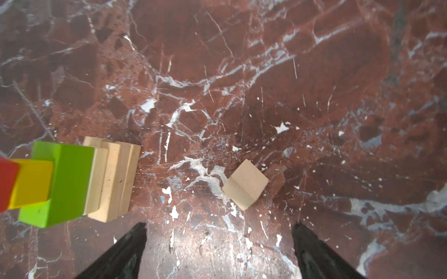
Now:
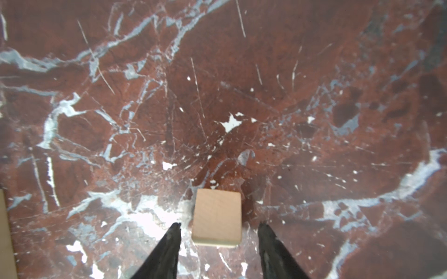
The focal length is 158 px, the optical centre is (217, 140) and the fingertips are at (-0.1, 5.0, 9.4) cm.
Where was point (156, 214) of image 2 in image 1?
[221, 179]
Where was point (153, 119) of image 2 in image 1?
[232, 119]
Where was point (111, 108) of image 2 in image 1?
[210, 109]
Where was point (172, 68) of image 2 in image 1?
[249, 92]
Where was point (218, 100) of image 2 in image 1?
[274, 113]
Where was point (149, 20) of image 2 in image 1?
[241, 66]
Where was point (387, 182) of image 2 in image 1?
[413, 194]
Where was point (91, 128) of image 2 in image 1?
[196, 119]
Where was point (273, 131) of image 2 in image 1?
[311, 137]
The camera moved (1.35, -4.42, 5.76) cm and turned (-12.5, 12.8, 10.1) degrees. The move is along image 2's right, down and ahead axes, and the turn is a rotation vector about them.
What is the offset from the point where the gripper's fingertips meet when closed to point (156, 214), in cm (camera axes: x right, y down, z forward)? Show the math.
Same point in image 1: (221, 179)
Lens distortion: small
Without the rotation = (221, 179) rotated by (12.5, -12.8, -10.1) degrees = (189, 146)
Shift in y = 146 - 214 = -68 px
Pixels from centre = 146 - 140 = 6 px
Depth = (focal length × move down - pixels from centre × move ahead) / shift = (158 × (-4.42) - 6 × 5.76) / (-68) = (-698.36 - 34.56) / (-68) = -732.92 / (-68) = 10.8 cm
Right of the camera ≈ -4.2 cm
Down from the camera ≈ 4.7 cm
From the fingertips = (right, down, depth) - fingertips = (-4.2, 4.7, 10.8) - (-0.1, 5.0, 9.4) = (-4.1, -0.3, 1.4) cm
Between the fingers? maybe
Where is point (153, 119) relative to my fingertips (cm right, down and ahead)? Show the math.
Same point in image 1: (232, 119)
Lens distortion: small
Without the rotation = (232, 119) rotated by (12.5, -12.8, -10.1) degrees = (189, 83)
Shift in x = 189 - 153 = 36 px
Pixels from centre = 189 - 217 = -28 px
Depth = (focal length × move right - pixels from centre × move ahead) / shift = (158 × 1.35 - (-28) × 5.76) / 36 = (213.3 - (-161.28)) / 36 = 374.58 / 36 = 10.4 cm
Right of the camera = (x - centre x) × depth / focal length = (153 - 217) × 10.4 / 158 = -4.2 cm
Down from the camera = (y - centre y) × depth / focal length = (119 - 140) × 10.4 / 158 = -1.4 cm
From the fingertips = (right, down, depth) - fingertips = (-4.2, -1.4, 10.4) - (-0.1, 5.0, 9.4) = (-4.1, -6.4, 1.0) cm
Between the fingers? no
